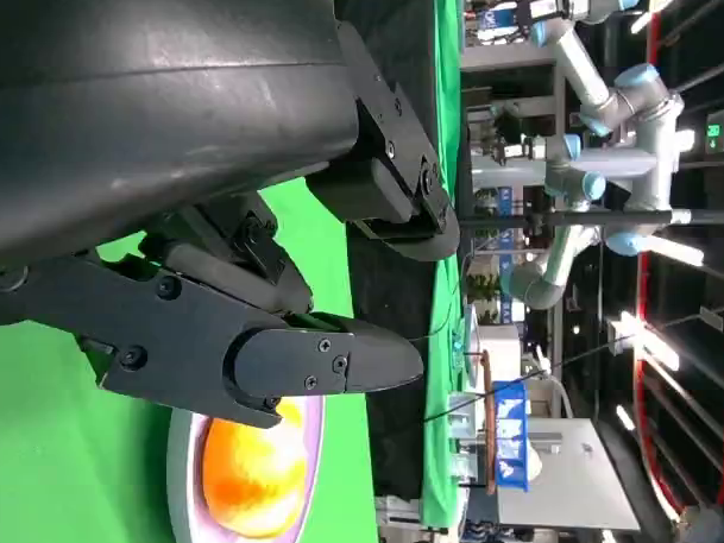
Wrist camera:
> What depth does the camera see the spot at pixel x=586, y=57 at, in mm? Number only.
1487
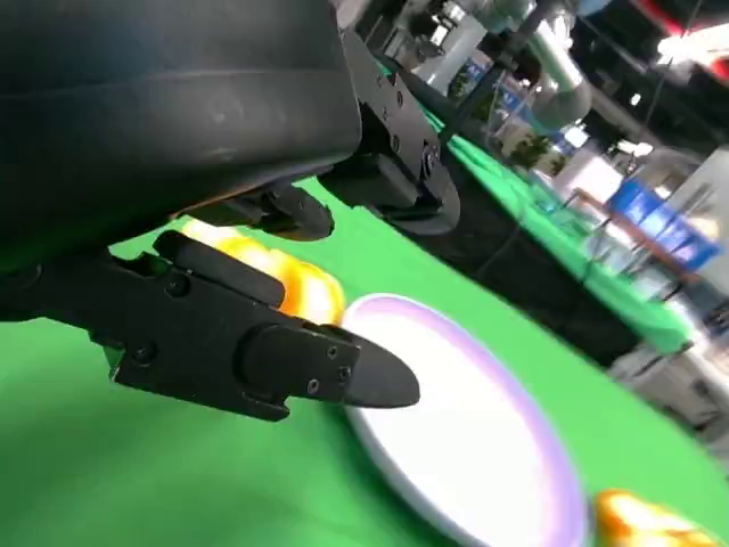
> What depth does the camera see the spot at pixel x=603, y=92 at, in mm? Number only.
4843
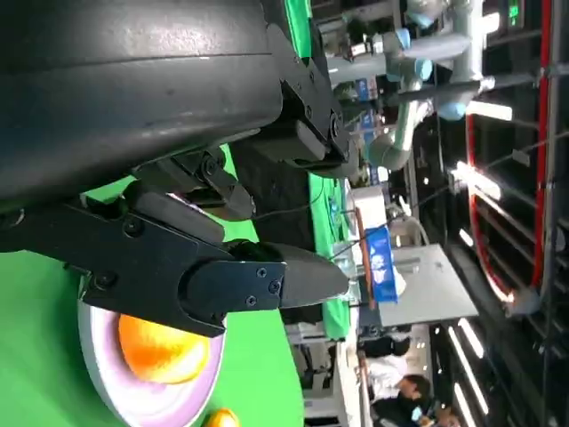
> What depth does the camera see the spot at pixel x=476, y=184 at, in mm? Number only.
5296
